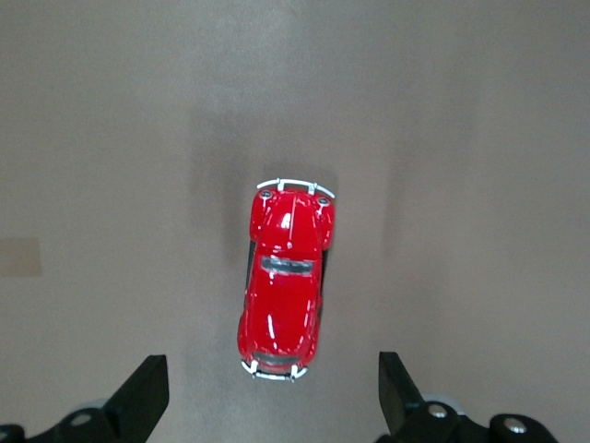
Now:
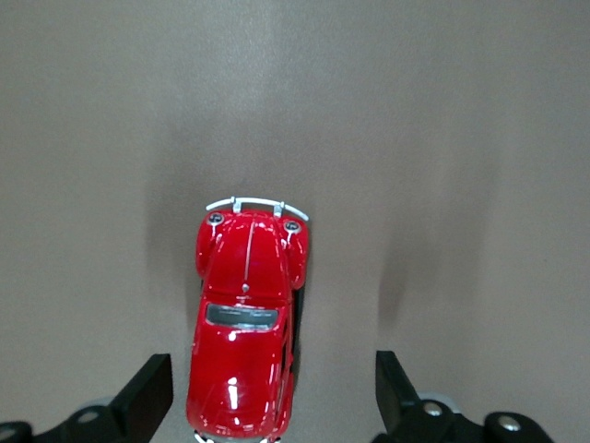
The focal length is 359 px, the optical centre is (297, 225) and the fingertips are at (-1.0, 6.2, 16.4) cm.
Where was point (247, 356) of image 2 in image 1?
[290, 295]
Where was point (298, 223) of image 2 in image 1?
[327, 199]
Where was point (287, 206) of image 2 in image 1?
[318, 186]
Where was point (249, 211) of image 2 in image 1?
[290, 190]
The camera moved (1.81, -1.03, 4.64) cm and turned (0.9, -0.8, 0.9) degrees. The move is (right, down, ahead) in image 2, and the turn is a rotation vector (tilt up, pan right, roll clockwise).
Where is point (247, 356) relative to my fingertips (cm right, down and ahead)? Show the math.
In image 1: (290, 295)
Lens distortion: small
With the camera's turn undone = (290, 295) rotated by (-0.9, 0.8, -0.9) degrees = (296, 301)
Parallax in y = 301 − 356 = -55 px
Pixels from centre = 301 − 225 = 76 px
Depth = (focal length × move down − pixels from centre × move ahead) ÷ parallax = (359 × (-1.03) − 76 × 4.64) ÷ (-55) = (-369.77 − 352.64) ÷ (-55) = -722.41 ÷ (-55) = 13.1 cm
Right of the camera = (x − centre x) × depth ÷ focal length = (247 − 297) × 13.1 ÷ 359 = -1.8 cm
Down from the camera = (y − centre y) × depth ÷ focal length = (356 − 225) × 13.1 ÷ 359 = 4.8 cm
From the fingertips = (right, down, depth) − fingertips = (-1.8, 4.8, 13.1) − (-1.0, 6.2, 16.4) = (-0.8, -1.4, -3.3) cm
Is that point where the fingertips would close? maybe
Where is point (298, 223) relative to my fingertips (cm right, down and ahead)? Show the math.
In image 1: (327, 199)
Lens distortion: small
With the camera's turn undone = (327, 199) rotated by (-0.9, 0.8, -0.9) degrees = (332, 204)
Parallax in x = 332 − 298 = 34 px
Pixels from centre = 332 − 297 = 35 px
Depth = (focal length × move right − pixels from centre × move ahead) ÷ parallax = (359 × 1.81 − 35 × 4.64) ÷ 34 = (649.79 − 162.4) ÷ 34 = 487.39 ÷ 34 = 14.3 cm
Right of the camera = (x − centre x) × depth ÷ focal length = (298 − 297) × 14.3 ÷ 359 = 0.0 cm
Down from the camera = (y − centre y) × depth ÷ focal length = (223 − 225) × 14.3 ÷ 359 = -0.1 cm
From the fingertips = (right, down, depth) − fingertips = (0.0, -0.1, 14.3) − (-1.0, 6.2, 16.4) = (1.0, -6.3, -2.1) cm
Is that point where the fingertips would close? no
